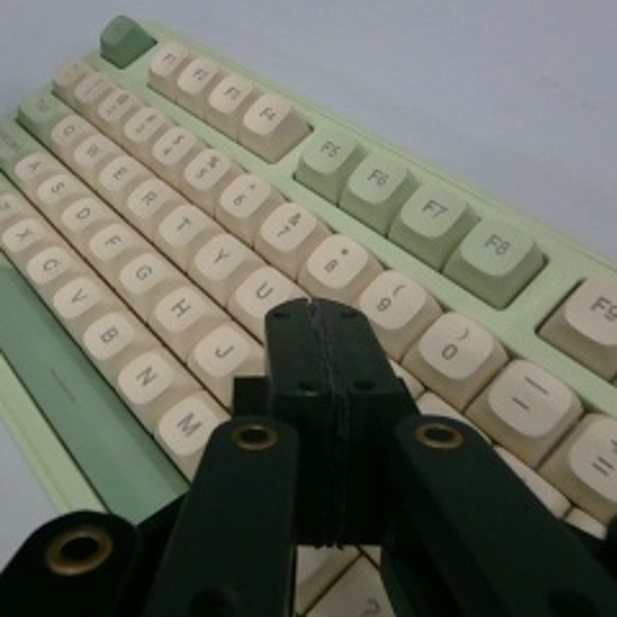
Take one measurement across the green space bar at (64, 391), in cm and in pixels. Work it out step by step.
Actual span ≈ 1.7 cm
Endpoints: (42, 409), (93, 369)
Span in the image = sqrt((93 - 42)^2 + (409 - 369)^2) = 65 px
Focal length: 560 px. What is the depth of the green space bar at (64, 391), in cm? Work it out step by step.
Distance from the camera = focal length * actual span / span in the image = 560 * 1.7 / 65 = 14.6 cm
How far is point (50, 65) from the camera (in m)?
0.303
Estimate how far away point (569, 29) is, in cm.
23.4
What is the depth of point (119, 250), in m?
0.173
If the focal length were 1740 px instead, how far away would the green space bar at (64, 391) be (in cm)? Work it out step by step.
Distance from the camera = focal length * actual span / span in the image = 1740 * 1.7 / 65 = 45.5 cm
